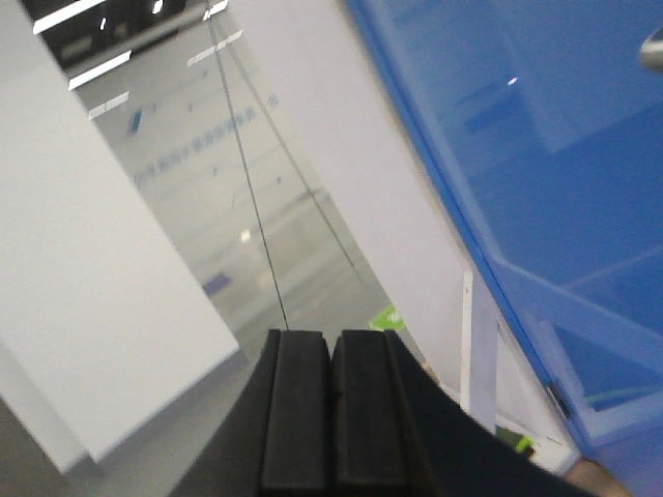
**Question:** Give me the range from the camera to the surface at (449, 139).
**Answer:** roughly 1038 millimeters

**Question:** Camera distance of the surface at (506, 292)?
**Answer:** roughly 1199 millimeters

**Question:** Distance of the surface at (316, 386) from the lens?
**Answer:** roughly 91 millimeters

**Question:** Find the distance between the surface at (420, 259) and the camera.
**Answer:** roughly 1497 millimeters

